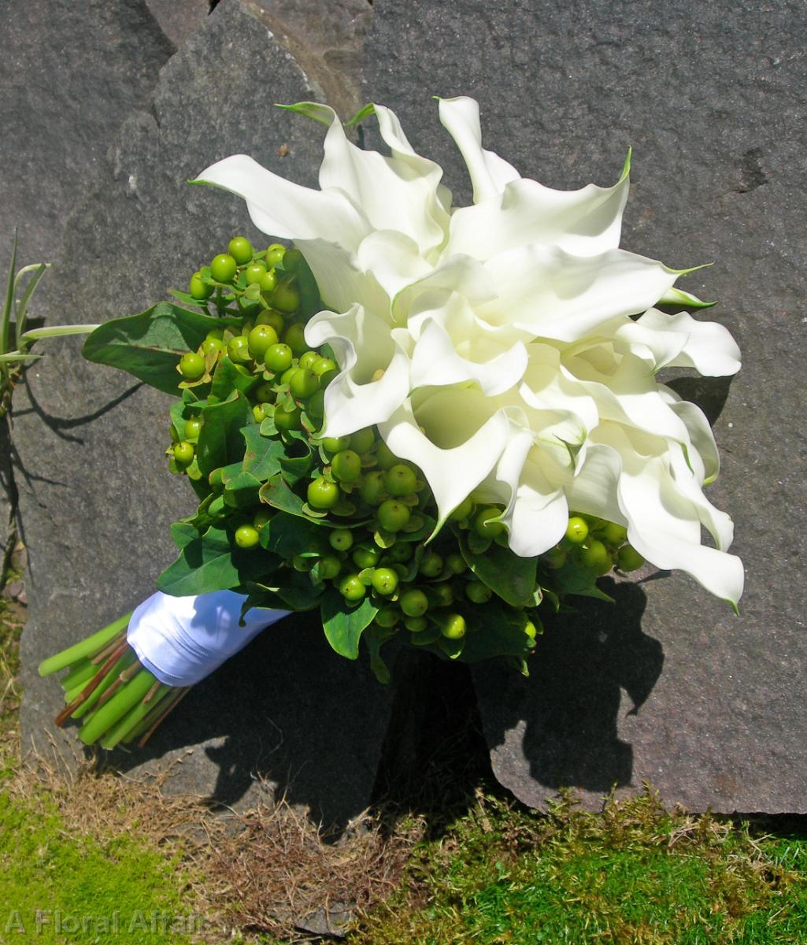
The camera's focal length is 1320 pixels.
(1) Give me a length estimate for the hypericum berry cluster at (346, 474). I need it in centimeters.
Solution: 22.2 cm.
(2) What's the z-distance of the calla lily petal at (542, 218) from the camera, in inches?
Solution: 21.6 in.
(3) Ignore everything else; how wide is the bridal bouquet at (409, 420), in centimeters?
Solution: 24.6 cm.
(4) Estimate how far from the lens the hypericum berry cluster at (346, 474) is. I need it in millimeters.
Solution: 554 mm.
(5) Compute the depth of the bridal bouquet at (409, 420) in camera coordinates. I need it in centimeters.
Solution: 53.7 cm.
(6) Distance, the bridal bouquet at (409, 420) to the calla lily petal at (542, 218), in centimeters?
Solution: 10.1 cm.
